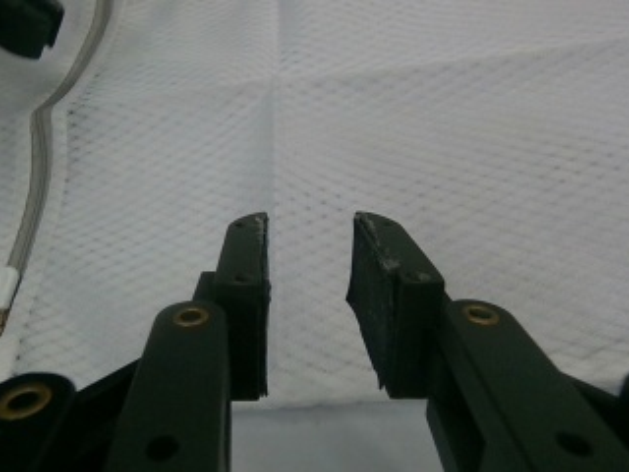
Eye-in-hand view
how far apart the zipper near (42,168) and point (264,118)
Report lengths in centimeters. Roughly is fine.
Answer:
around 12 cm
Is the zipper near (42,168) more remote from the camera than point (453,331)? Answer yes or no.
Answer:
yes
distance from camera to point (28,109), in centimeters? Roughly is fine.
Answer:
around 24 cm
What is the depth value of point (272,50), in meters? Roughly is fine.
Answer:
around 0.24 m
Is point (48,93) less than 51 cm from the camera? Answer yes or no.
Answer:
yes
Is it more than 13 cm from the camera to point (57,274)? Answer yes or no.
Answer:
yes
